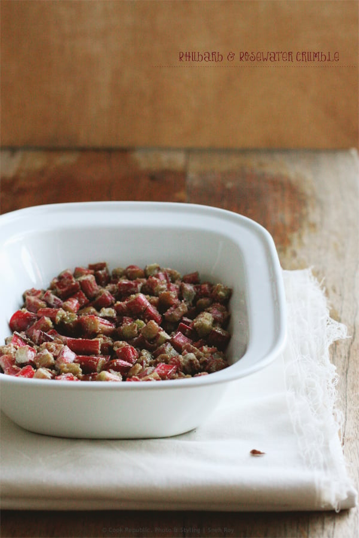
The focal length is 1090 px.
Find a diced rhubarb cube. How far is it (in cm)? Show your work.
Pixel: (96, 325)
Edges: (78, 321), (115, 328)
Size in the image = sqrt((115 - 78)^2 + (328 - 321)^2) = 38 px
Physical size ≈ 2.4 cm
Distance = focal length * physical size / size in the image = 1090 * 2.4 / 38 = 68.8 cm
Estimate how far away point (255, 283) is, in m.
0.696
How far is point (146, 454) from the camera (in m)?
0.632
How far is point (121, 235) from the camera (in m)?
0.781
